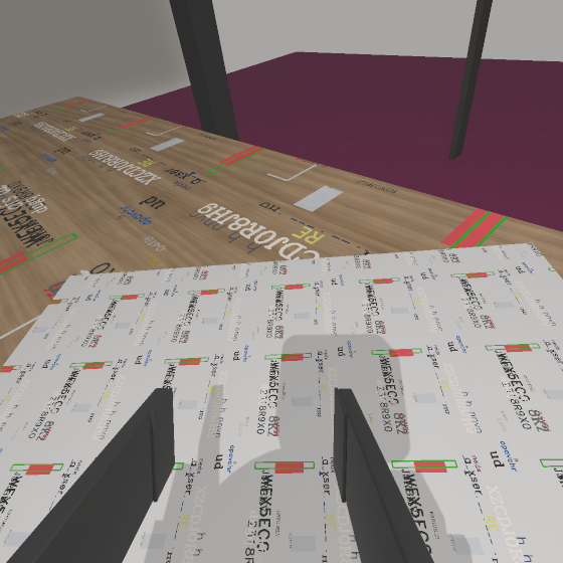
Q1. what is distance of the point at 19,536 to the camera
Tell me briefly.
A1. It's about 5.1in away.

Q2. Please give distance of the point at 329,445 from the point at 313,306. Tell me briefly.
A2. It comes to 3.0in.

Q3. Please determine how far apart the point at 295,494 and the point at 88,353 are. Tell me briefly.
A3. Around 5.1in, point to point.

